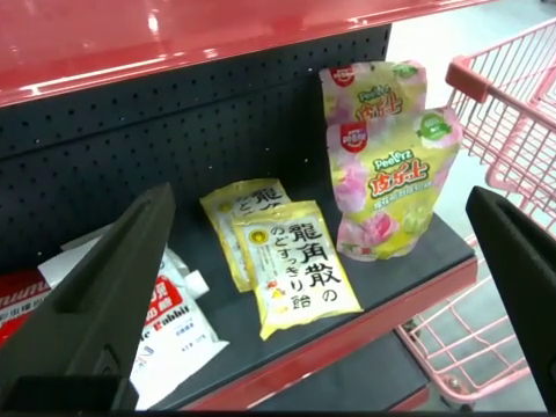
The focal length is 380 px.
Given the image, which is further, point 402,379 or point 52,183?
point 402,379

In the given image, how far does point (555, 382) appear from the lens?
83 millimetres

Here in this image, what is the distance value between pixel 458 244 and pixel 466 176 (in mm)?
954

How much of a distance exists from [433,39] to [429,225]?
2.35 m

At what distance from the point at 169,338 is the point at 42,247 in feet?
0.85

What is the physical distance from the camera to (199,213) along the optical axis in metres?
0.62

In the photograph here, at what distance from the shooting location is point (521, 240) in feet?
0.32

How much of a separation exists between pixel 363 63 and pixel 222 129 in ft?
0.77

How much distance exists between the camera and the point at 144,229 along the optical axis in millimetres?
107

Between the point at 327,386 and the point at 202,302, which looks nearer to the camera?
the point at 202,302

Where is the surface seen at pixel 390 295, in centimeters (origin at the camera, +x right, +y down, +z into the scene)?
(15.5, 12.0, 51.2)

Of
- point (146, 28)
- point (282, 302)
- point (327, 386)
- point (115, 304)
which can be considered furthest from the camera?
point (327, 386)

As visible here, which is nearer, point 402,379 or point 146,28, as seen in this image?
point 146,28

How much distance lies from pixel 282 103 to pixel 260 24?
440mm

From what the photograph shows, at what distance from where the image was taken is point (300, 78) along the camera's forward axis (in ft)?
1.87

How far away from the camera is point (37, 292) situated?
51.0 centimetres

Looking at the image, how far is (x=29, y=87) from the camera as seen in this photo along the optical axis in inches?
5.13

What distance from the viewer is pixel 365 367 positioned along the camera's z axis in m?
0.84

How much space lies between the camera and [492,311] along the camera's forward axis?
102.4cm

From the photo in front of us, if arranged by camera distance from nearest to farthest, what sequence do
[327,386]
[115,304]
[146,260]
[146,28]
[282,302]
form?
[115,304] < [146,260] < [146,28] < [282,302] < [327,386]

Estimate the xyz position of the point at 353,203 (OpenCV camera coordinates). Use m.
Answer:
(0.096, -0.006, 0.477)

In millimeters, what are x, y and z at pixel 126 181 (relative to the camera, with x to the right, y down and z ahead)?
(-215, -38, 553)

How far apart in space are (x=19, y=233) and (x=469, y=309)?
1040 millimetres
